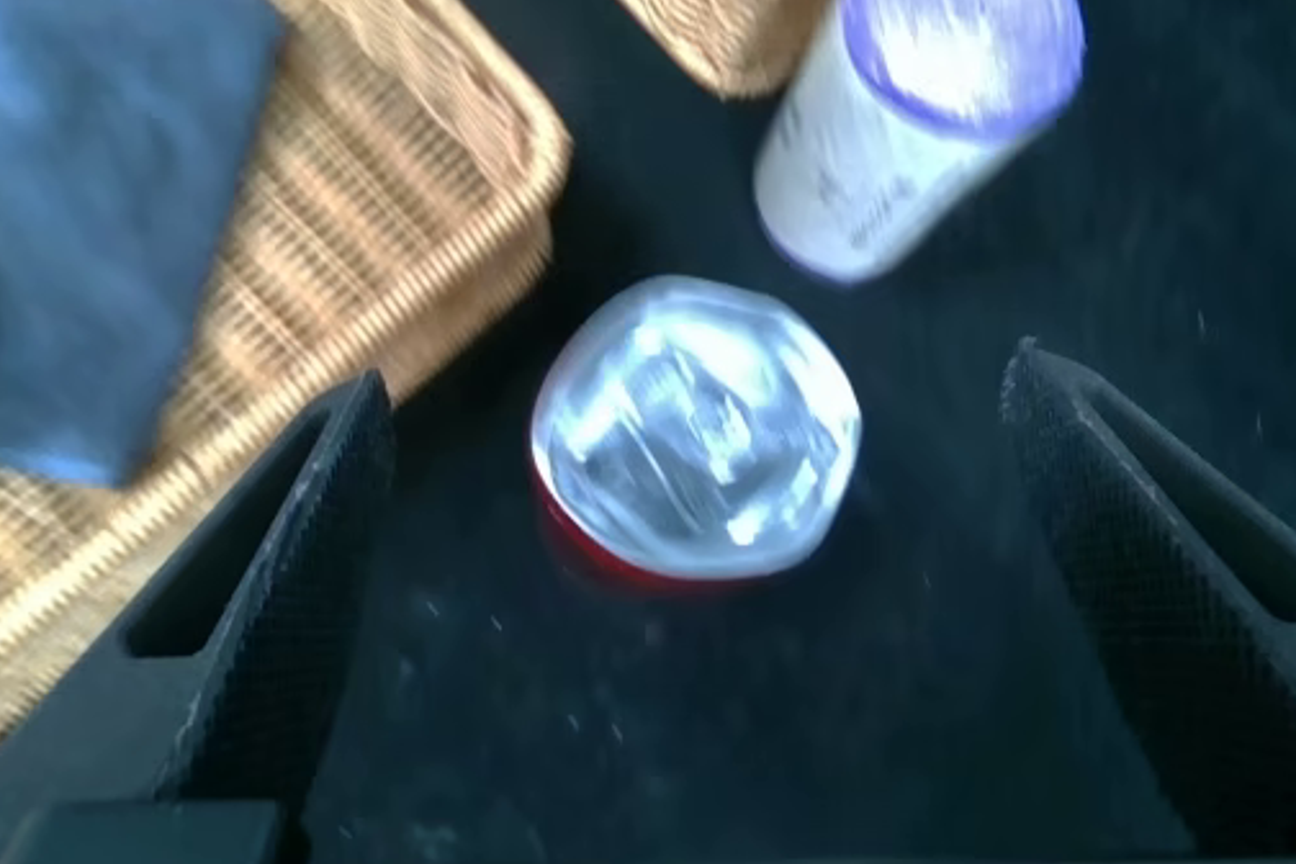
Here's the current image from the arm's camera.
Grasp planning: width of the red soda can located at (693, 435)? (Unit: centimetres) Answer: 5.6 centimetres.
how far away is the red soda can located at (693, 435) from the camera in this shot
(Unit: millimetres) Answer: 143 millimetres.
